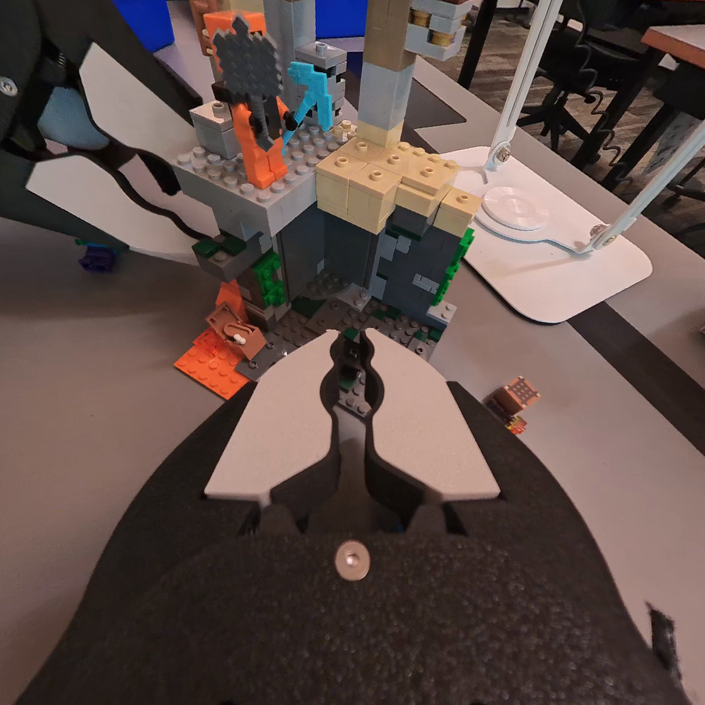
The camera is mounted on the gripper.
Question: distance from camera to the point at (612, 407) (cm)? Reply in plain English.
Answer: The distance between the lens and the point at (612, 407) is 19.1 centimeters.

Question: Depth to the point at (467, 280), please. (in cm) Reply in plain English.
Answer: The point at (467, 280) appears at a camera distance of 23.8 centimeters.

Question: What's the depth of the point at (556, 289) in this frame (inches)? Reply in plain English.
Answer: The z-distance from the camera to the point at (556, 289) is 9.3 inches.

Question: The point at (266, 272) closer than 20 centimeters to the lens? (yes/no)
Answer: Yes.

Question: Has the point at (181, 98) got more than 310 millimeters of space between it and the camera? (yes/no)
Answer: No.

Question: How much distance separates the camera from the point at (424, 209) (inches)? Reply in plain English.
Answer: The depth of the point at (424, 209) is 5.0 inches.

